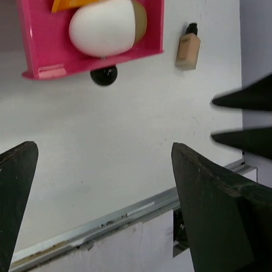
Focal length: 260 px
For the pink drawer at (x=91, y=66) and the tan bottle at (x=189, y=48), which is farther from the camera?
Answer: The farther one is the tan bottle.
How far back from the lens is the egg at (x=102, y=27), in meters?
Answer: 0.258 meters.
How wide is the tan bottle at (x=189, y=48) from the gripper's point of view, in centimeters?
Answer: It measures about 4.4 centimeters.
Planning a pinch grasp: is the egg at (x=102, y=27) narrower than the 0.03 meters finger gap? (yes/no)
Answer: No.
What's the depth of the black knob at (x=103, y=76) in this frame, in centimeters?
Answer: The camera is 27.7 centimeters from the black knob at (x=103, y=76).
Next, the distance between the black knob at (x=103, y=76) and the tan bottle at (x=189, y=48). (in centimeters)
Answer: 30.8 centimeters or so.
